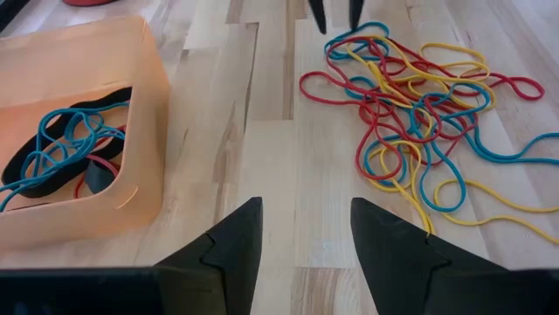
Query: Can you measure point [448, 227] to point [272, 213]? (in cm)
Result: The distance of point [448, 227] from point [272, 213] is about 12.5 cm.
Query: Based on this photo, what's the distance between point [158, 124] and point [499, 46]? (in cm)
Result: The direct distance between point [158, 124] and point [499, 46] works out to 34.0 cm.
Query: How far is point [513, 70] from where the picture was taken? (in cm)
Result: The camera's distance to point [513, 70] comes out to 26.6 cm.
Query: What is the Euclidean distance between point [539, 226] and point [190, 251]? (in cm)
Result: The Euclidean distance from point [539, 226] to point [190, 251] measures 23.6 cm.
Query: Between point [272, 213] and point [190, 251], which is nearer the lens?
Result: Between point [272, 213] and point [190, 251], the nearer to the camera turns out to be point [190, 251].
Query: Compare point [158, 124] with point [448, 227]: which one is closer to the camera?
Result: Of point [158, 124] and point [448, 227], the lower depth value goes to point [448, 227].
